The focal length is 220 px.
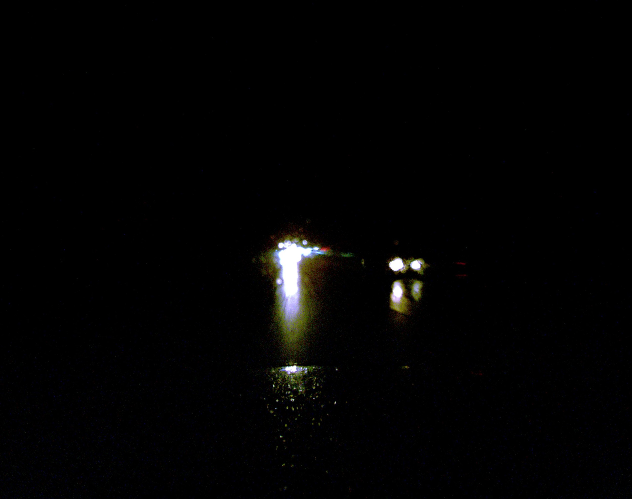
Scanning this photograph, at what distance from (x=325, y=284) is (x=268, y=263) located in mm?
13317

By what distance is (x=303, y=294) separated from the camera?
27.3ft

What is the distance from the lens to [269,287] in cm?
1030

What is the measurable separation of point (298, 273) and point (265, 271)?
10.2 ft

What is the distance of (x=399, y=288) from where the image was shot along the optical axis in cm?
918

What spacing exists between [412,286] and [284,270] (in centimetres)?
1023

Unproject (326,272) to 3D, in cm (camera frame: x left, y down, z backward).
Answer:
(-67, 143, -1531)

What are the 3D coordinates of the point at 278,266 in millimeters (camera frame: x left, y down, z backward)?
(3741, 1391, -21429)

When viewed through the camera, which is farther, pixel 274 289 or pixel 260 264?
pixel 260 264

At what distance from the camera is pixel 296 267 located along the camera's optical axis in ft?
64.4

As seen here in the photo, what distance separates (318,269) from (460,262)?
10852 mm

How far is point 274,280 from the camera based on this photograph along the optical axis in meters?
12.3

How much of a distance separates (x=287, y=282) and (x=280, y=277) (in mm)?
2087

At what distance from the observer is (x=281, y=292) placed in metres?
8.86

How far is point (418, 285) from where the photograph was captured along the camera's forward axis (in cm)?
1019

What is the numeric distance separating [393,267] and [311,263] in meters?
11.2

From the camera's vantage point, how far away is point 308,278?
12.9 m

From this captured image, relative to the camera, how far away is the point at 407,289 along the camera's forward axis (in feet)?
29.8

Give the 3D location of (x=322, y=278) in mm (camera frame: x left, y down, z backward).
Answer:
(-331, 1501, -12707)
